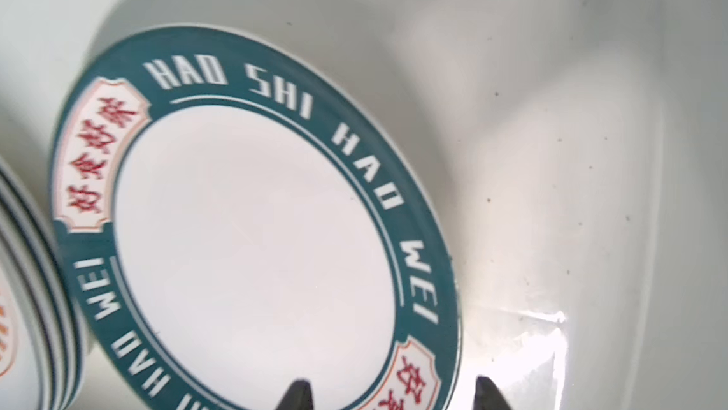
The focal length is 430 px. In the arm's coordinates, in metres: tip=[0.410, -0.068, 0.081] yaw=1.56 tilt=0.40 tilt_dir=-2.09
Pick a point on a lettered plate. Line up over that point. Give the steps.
Lettered plate: pixel (253, 252)
Spot straight below the gripper: (431, 282)
Error right in the picture ≈ -0.076 m
Error up in the picture ≈ -0.010 m (measured in the arm's xy plane; from this camera angle, the point appears above the landing spot)
Picture right, in the arm's axes = (cos(yaw), sin(yaw)) = (cos(1.56), sin(1.56)) = (0.011, 1.000)
Picture up, in the arm's axes = (-sin(yaw), cos(yaw)) = (-1.000, 0.011)
Move = error right × picture right + error up × picture up = -0.076 × (0.011, 1.000) + (-0.010) × (-1.000, 0.011) = (0.009, -0.076) m
Goal = tip + move = (0.410, -0.068) + (0.009, -0.076) = (0.419, -0.144) m
Distance to move = √(0.009² + (-0.076)²) = 0.077 m
Lined up already (within 0.02 m)? 0.077 ≥ 0.02, so no
